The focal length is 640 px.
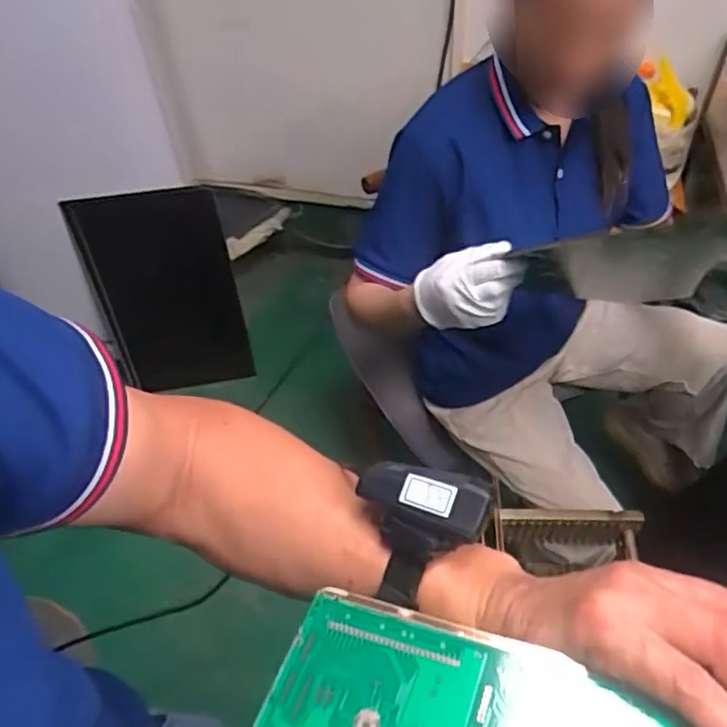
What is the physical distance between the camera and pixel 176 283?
1.656m

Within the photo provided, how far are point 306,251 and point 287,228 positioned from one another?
12.2 centimetres

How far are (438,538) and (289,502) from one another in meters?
0.091

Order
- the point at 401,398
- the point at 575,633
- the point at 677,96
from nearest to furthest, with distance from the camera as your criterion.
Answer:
1. the point at 575,633
2. the point at 401,398
3. the point at 677,96

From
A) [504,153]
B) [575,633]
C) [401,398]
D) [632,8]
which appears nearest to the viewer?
[575,633]

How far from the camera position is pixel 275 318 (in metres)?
2.240

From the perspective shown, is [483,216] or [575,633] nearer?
[575,633]

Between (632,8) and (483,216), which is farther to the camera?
(483,216)

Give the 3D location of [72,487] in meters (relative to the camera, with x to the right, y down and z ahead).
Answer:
(-0.128, 0.058, 0.310)

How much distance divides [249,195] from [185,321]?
0.514 metres

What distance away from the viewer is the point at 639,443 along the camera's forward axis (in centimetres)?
139.3

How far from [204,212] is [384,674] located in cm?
139.6

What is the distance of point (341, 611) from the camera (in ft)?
0.987

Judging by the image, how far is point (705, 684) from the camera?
230mm

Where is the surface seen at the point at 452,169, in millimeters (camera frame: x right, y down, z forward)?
(138, -276, 940)

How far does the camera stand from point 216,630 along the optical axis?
145.4 centimetres

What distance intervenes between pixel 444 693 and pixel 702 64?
1632 millimetres

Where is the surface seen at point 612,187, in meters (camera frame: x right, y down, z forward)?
(0.374, -0.257, 0.925)

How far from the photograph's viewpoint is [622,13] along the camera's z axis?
0.710 meters

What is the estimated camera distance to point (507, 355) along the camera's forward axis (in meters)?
0.997

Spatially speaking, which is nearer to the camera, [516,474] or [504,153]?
[504,153]

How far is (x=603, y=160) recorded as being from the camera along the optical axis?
0.900 m

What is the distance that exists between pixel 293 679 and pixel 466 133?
2.535 feet
